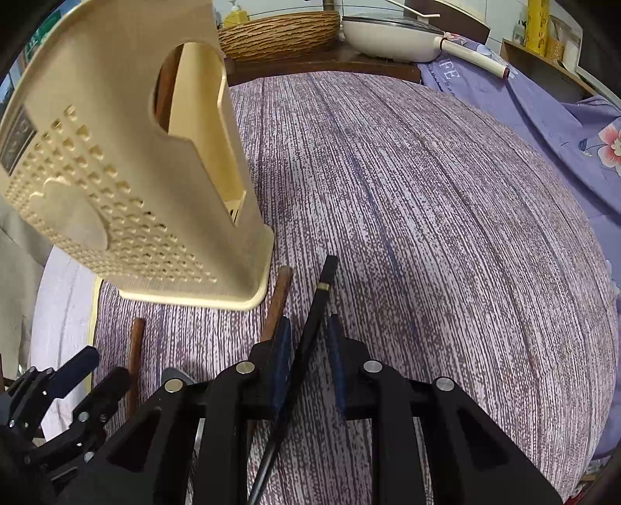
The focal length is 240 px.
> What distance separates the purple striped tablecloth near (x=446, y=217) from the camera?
161 mm
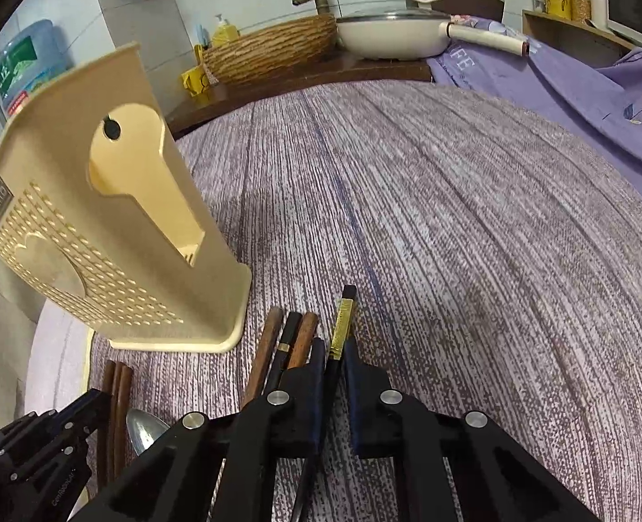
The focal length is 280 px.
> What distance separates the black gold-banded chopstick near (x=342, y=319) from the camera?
133 mm
